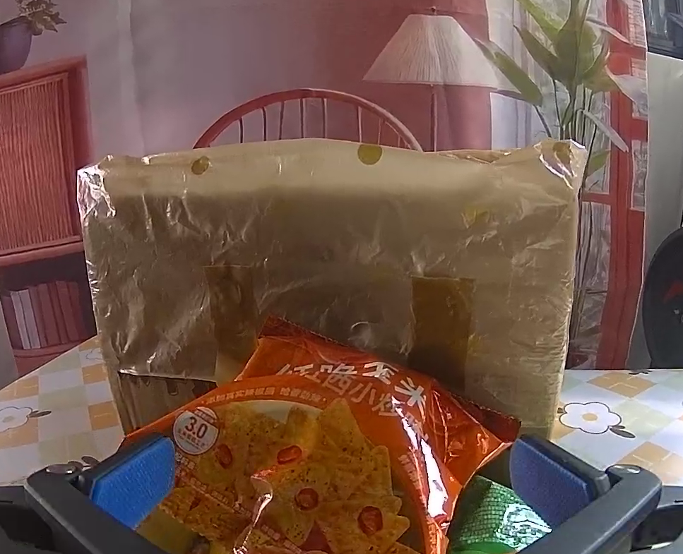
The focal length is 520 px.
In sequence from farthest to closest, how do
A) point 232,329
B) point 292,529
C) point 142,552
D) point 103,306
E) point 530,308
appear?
point 103,306
point 232,329
point 530,308
point 292,529
point 142,552

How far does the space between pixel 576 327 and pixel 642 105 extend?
48.4 centimetres

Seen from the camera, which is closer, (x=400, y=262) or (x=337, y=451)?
(x=337, y=451)

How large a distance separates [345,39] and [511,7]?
1.019ft

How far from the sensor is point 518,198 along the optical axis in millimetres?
208

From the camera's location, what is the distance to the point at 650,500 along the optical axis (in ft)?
0.239

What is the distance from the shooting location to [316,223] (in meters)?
0.243

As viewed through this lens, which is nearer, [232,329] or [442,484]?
[442,484]

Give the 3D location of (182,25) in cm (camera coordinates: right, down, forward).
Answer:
(-23.7, -38.2, 70.4)

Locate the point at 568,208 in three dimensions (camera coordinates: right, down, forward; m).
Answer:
(0.095, -0.030, 0.205)

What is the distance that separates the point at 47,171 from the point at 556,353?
75.2 cm

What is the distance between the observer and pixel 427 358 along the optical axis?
0.242m

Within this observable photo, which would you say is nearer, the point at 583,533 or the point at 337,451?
the point at 583,533

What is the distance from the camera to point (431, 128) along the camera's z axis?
0.831 m

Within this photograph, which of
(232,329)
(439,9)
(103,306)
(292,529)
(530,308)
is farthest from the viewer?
(439,9)

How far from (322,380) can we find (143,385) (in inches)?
7.39

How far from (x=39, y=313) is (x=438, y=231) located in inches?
29.55

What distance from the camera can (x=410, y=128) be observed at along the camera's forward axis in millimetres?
823

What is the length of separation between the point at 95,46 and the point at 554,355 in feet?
2.473

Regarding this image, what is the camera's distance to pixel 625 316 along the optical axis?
1020 mm

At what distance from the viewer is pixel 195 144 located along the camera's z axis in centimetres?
75.6

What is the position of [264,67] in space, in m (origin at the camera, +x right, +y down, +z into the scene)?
(-0.116, -0.318, 0.749)

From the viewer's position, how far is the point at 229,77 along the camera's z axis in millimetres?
742
